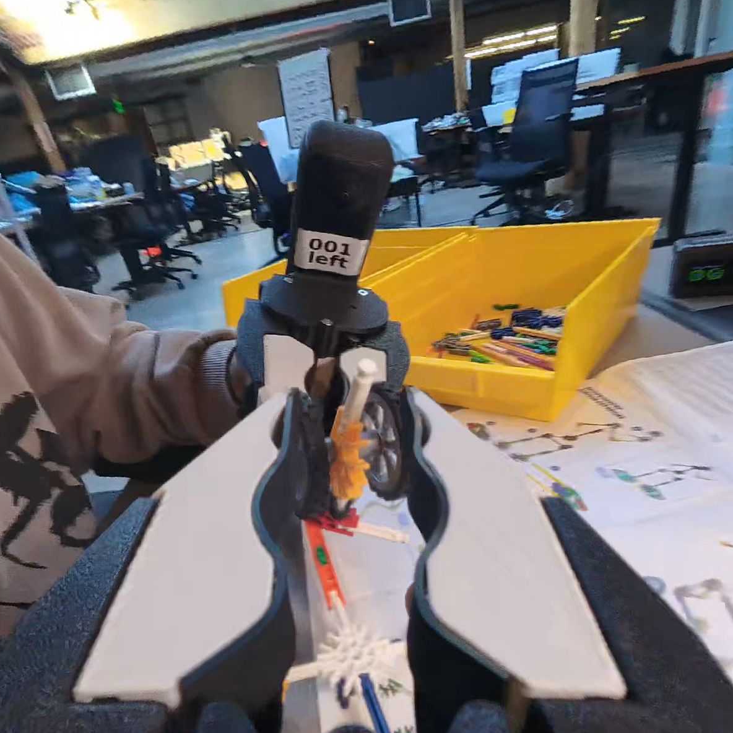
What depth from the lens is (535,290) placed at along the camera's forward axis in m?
0.662

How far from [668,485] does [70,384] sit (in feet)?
1.457

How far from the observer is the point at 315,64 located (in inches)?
89.24

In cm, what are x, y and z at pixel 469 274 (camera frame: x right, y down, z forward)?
(13.2, -10.7, 67.0)

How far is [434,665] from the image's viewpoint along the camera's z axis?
6.7 centimetres

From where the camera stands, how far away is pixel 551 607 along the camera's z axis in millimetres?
69

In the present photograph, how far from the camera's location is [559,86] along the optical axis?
3706mm

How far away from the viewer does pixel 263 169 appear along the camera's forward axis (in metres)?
3.256

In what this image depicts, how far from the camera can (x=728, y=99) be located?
18.246ft

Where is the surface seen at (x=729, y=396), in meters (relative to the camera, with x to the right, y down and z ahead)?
(0.290, 0.030, 0.405)

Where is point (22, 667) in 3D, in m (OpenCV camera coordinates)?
(-0.044, 0.039, 0.058)

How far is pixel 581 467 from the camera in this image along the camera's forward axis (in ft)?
1.171

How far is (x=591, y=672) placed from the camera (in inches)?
2.34
